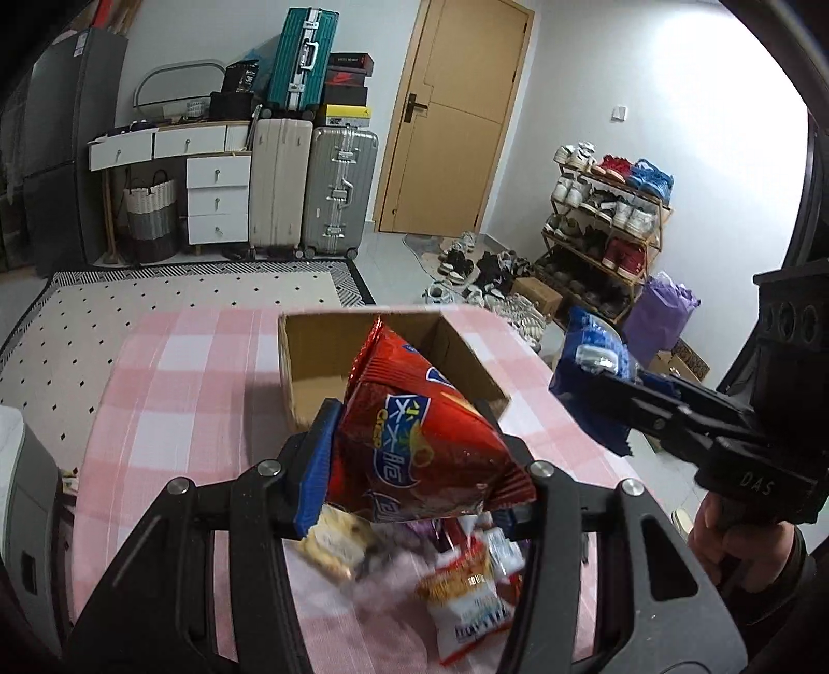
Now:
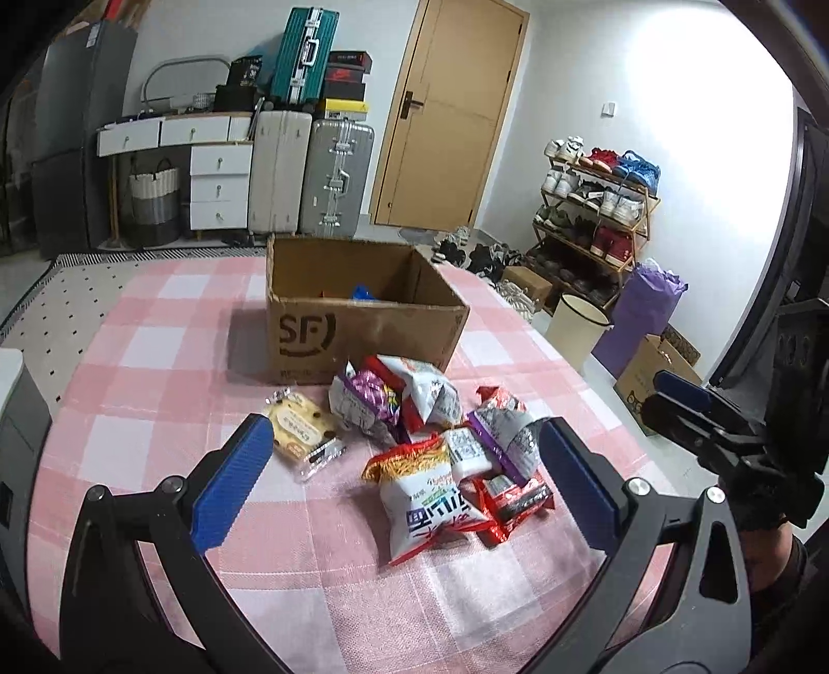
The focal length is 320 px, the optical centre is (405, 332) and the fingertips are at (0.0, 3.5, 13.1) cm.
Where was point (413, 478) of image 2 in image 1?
[461, 600]
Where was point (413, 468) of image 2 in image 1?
[461, 591]
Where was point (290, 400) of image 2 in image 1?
[326, 514]
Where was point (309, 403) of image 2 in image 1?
[346, 515]
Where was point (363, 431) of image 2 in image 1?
[403, 539]
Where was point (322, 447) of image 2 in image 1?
[364, 563]
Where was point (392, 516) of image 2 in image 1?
[440, 625]
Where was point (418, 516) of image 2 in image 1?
[466, 631]
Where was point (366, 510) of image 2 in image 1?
[414, 618]
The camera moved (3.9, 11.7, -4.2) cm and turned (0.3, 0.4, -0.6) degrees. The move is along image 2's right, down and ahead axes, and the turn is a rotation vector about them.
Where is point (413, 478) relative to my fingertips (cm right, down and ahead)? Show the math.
Same point in image 1: (461, 600)
Lens distortion: too large to triangulate
Estimated depth ≈ 25.1 cm
Right of the camera ≈ 0.6 cm
Down from the camera ≈ 12.4 cm
Offset = (right, down, depth) - fingertips = (0.6, 12.4, 25.1) - (0.0, 3.5, 13.1) = (0.6, 8.9, 12.0) cm
Between the fingers? no
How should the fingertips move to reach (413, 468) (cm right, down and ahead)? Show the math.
Same point in image 1: (461, 591)
Lens distortion: too large to triangulate
Estimated depth ≈ 25.9 cm
Right of the camera ≈ 0.6 cm
Down from the camera ≈ 11.8 cm
Offset = (right, down, depth) - fingertips = (0.6, 11.8, 25.9) - (0.0, 3.5, 13.1) = (0.6, 8.3, 12.8) cm
Between the fingers? no
